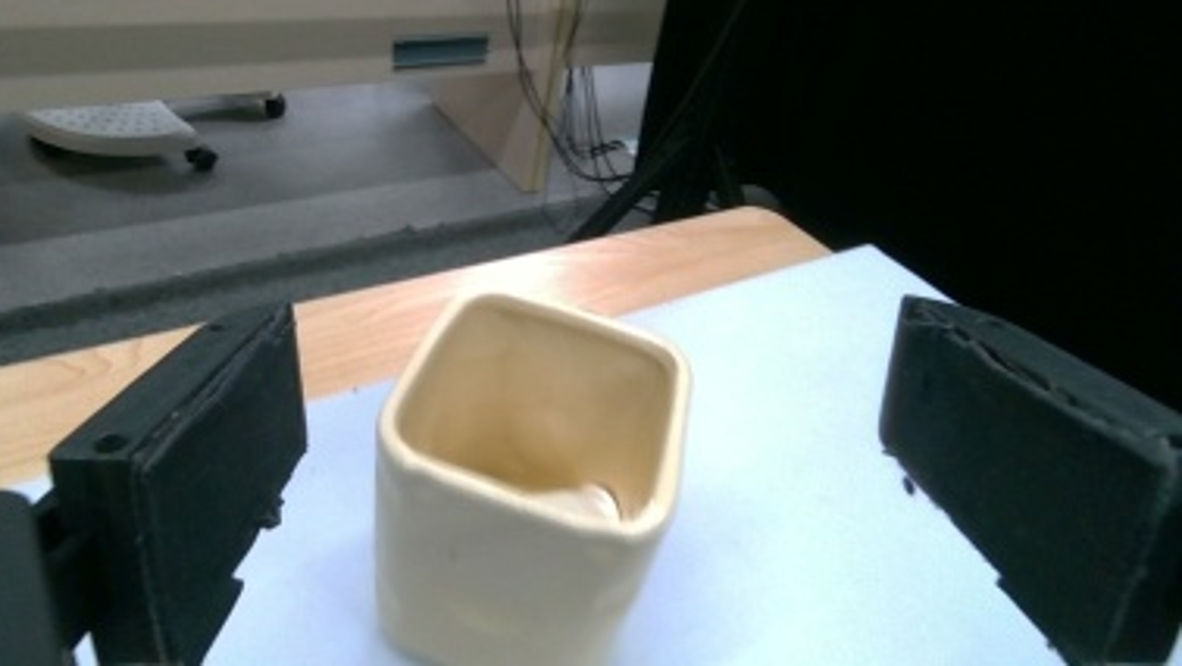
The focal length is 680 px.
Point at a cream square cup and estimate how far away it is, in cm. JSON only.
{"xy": [530, 423], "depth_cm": 25.9}
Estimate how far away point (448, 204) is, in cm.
164.7
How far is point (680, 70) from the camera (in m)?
1.365
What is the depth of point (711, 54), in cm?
123.7
